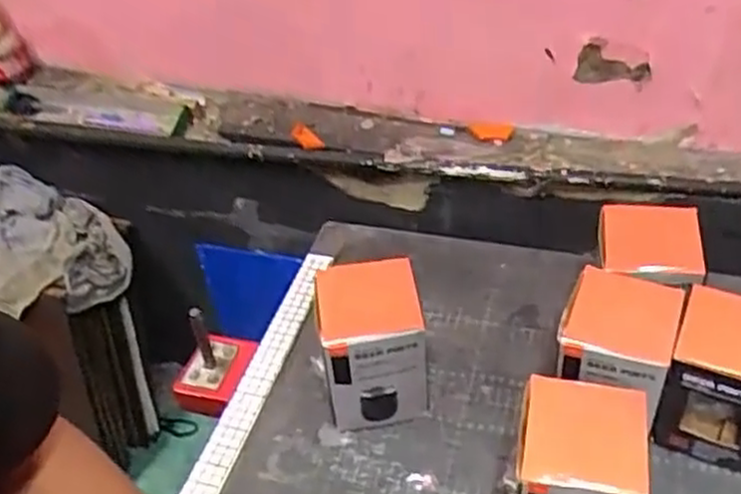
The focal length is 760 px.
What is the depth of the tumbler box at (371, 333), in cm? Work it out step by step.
Edge pixels: (359, 262), (386, 424)
Physical span ~ 15.1 cm
Span in pixels = sqrt((386 - 359)**2 + (424 - 262)**2) = 164 px
Depth = focal length * physical span / span in pixels = 760 * 15.1 / 164 = 70.0 cm
